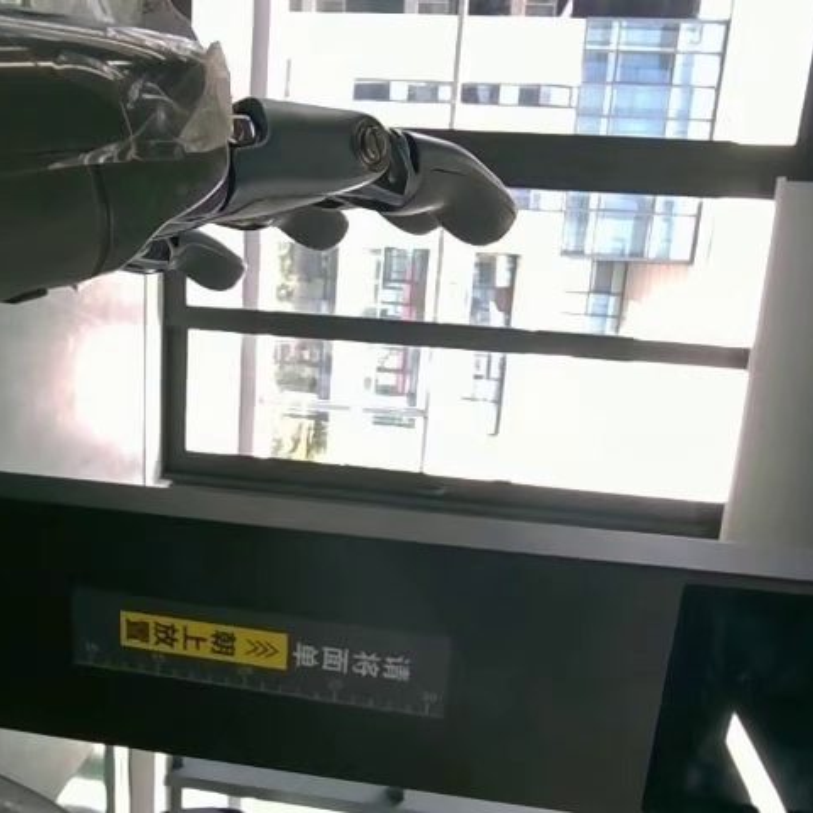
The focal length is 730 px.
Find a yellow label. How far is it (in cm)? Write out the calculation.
Position in the image: (175, 636)
Opposite edges: (120, 628), (286, 652)
Apparent size = √((286 − 120)² + (652 − 628)²) = 168 px
Physical size ≈ 8.2 cm
Depth = focal length × physical size ÷ apparent size = 730 × 8.2 ÷ 168 = 35.6 cm
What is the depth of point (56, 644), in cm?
36.0
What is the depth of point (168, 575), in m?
0.342
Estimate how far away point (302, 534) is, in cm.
32.7
